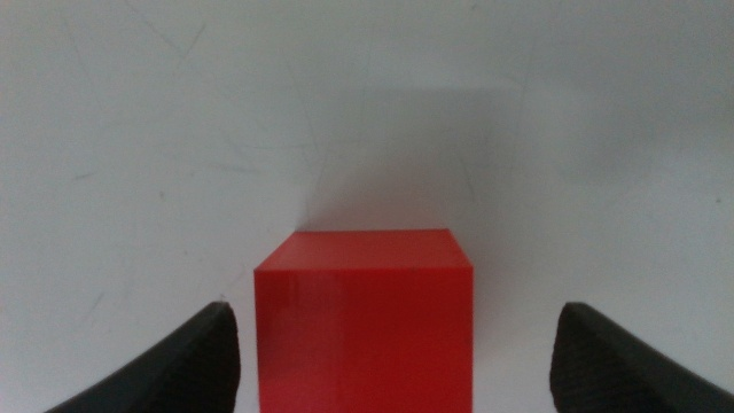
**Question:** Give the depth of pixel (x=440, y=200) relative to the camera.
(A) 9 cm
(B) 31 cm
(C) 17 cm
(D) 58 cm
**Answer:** C

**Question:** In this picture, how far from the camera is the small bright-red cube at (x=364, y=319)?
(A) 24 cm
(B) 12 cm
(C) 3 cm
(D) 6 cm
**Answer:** B

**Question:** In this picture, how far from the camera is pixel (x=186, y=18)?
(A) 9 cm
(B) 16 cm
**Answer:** B

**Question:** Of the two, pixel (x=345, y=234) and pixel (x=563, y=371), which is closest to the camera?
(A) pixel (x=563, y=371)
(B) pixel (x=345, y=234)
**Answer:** A

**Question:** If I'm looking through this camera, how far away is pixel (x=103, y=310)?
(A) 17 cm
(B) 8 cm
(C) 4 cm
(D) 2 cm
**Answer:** A

